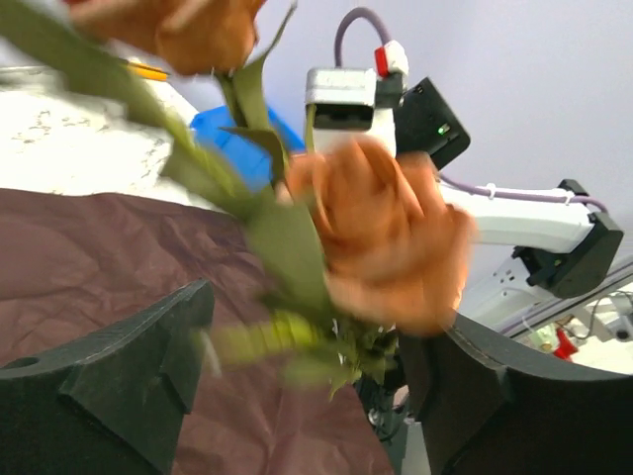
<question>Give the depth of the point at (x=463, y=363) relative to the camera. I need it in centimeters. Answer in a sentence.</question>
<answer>The point at (x=463, y=363) has a depth from the camera of 8 centimeters.</answer>
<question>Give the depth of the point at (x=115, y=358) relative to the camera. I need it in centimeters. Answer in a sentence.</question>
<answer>The point at (x=115, y=358) has a depth from the camera of 8 centimeters.</answer>
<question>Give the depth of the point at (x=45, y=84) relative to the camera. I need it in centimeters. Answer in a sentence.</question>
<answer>The point at (x=45, y=84) has a depth from the camera of 61 centimeters.</answer>
